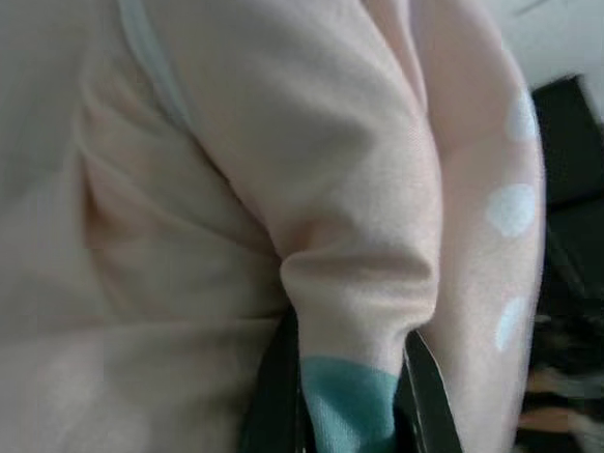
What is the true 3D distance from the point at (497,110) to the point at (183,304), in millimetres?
91 millimetres
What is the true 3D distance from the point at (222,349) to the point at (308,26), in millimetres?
65 millimetres
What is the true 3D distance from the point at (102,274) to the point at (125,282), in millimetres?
7 millimetres
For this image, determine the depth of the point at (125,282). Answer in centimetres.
10 centimetres
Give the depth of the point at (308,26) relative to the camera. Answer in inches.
3 inches
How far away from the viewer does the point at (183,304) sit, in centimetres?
10 centimetres
